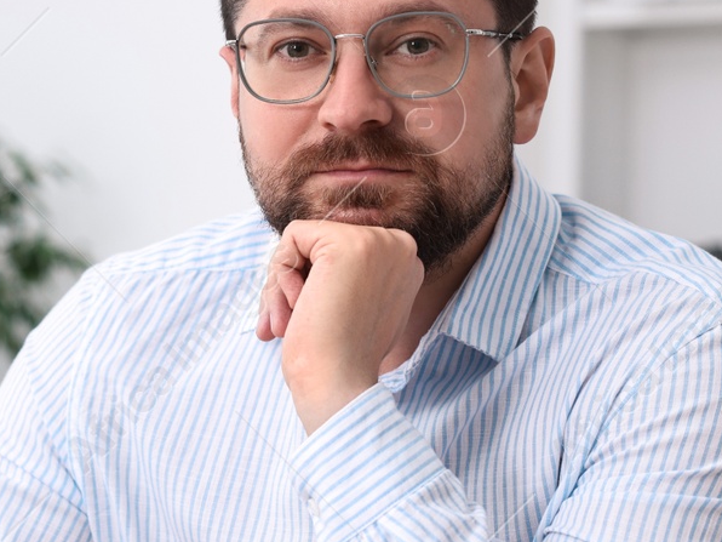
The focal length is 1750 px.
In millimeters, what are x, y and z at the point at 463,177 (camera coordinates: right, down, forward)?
(75, -69, 1324)

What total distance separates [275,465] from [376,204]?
0.21 m

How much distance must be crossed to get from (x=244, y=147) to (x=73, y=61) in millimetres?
1727

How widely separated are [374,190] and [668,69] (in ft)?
6.20

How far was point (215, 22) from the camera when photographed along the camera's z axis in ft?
9.29

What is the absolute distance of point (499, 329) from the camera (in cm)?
132

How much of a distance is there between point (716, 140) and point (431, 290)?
1764mm

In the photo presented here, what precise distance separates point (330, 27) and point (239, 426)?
31cm

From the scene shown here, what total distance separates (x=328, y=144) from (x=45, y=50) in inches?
72.9

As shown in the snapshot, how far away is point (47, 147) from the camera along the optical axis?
10.0ft

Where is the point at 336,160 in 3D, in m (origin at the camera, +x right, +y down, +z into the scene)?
(-0.02, -0.08, 1.30)

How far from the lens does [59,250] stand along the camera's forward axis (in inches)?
116

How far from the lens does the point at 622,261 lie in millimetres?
1364

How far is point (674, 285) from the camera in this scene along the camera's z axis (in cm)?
130

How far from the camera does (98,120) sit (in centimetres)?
299

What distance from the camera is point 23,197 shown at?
2963 millimetres

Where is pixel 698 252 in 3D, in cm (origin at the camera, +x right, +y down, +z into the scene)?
(26, -1, 138)

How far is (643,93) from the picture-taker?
3115 millimetres
